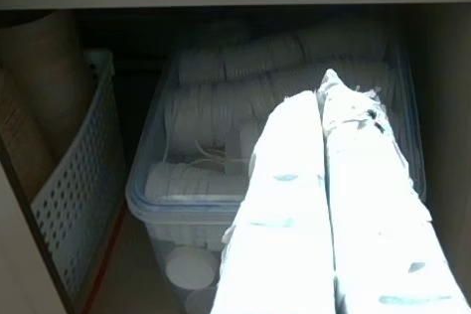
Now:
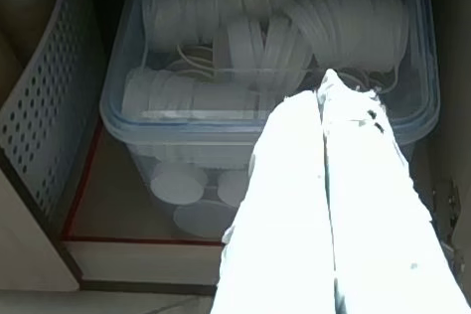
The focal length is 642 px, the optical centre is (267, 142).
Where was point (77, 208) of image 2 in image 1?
[94, 298]
